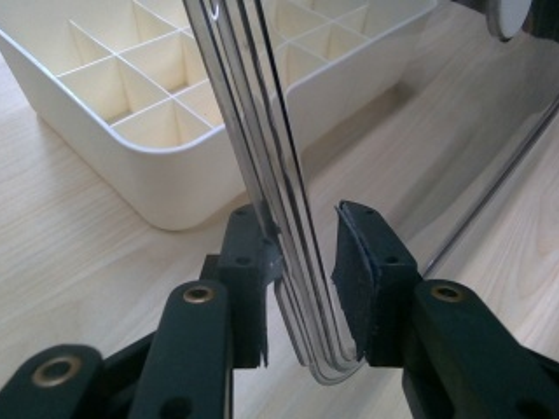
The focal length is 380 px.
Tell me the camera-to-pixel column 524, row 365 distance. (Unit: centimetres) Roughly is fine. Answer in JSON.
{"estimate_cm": 5}
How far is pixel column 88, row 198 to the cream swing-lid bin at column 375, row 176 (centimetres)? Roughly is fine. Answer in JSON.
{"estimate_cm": null}
